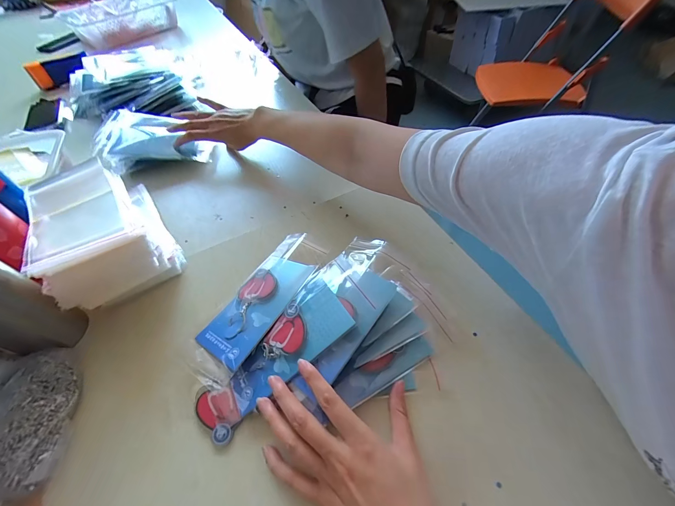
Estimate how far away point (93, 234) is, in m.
0.34
